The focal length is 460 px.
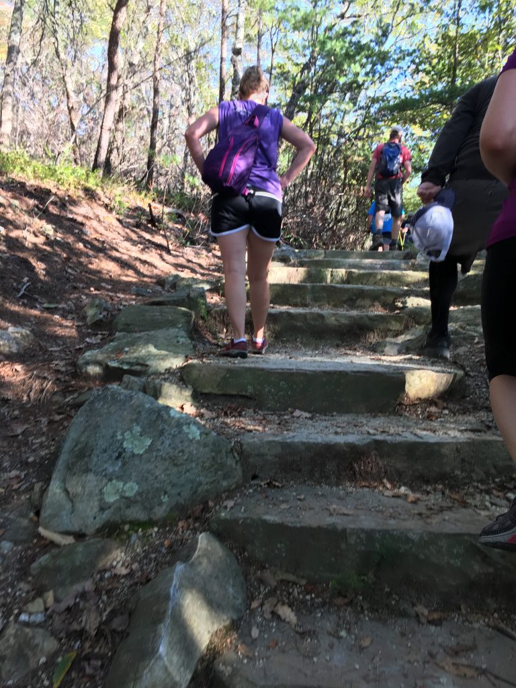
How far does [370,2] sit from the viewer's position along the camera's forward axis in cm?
1264

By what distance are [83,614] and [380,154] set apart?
7.69m

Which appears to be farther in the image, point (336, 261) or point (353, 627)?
point (336, 261)

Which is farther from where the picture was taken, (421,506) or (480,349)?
(480,349)

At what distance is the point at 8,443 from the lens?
219 centimetres

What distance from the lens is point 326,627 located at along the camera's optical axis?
148cm

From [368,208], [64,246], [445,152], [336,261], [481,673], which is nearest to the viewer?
[481,673]

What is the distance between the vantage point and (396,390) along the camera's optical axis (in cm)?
252

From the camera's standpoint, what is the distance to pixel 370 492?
1919 mm

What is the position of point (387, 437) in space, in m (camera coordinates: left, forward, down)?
(-0.59, 2.07, 0.43)

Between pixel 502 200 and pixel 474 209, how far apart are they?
146 millimetres

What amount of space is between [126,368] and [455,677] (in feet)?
6.90

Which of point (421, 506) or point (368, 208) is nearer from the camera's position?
point (421, 506)

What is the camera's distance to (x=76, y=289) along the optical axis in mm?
4258

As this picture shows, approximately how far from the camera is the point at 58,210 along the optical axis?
18.1ft

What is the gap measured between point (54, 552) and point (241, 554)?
0.69 meters

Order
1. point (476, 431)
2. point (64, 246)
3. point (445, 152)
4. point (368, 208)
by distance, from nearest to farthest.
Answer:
point (476, 431)
point (445, 152)
point (64, 246)
point (368, 208)

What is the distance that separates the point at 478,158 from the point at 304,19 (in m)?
10.0

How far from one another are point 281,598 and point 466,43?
15211mm

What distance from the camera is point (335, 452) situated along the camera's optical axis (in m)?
2.02

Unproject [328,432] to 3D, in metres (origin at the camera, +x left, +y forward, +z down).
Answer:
(-0.34, 2.21, 0.43)

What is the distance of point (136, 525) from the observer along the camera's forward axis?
176 centimetres

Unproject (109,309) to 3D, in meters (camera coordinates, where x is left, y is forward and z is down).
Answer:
(1.27, 3.91, -0.30)
